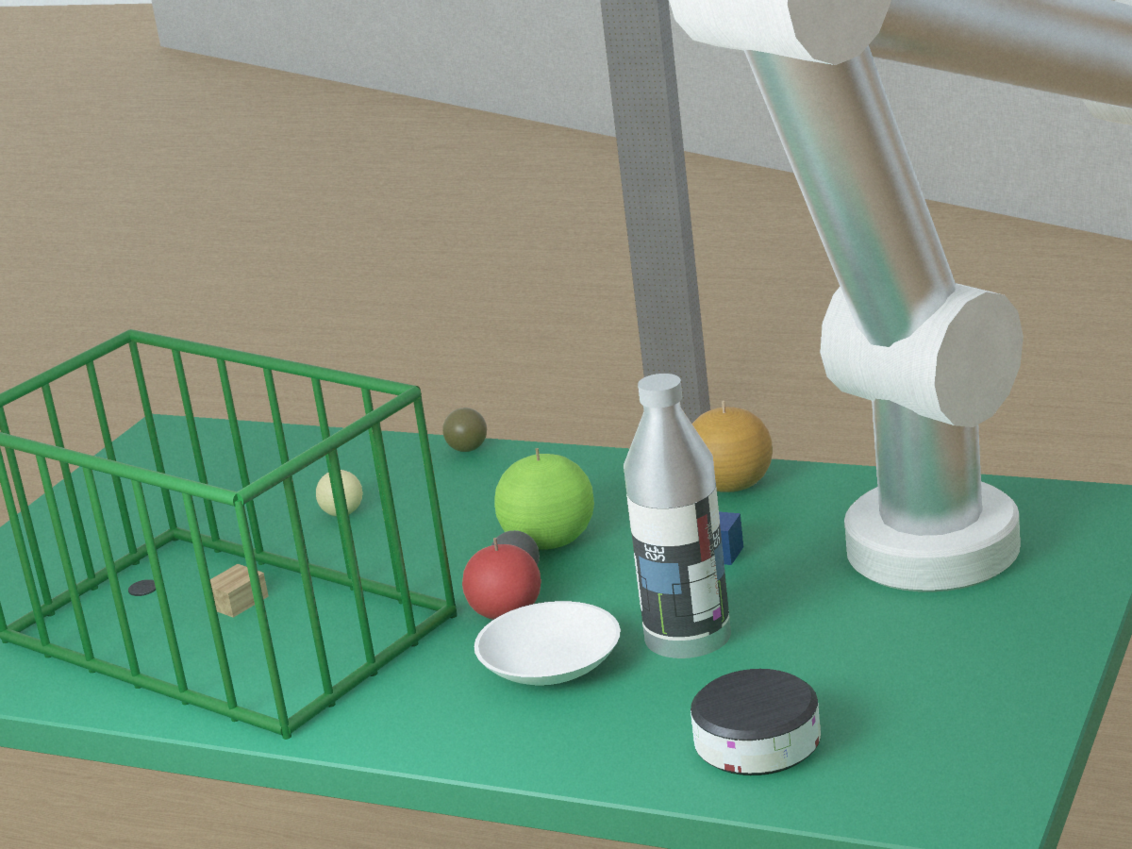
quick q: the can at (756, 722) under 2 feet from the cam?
No.
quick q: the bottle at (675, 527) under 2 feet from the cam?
No.
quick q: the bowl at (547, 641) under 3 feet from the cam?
No.
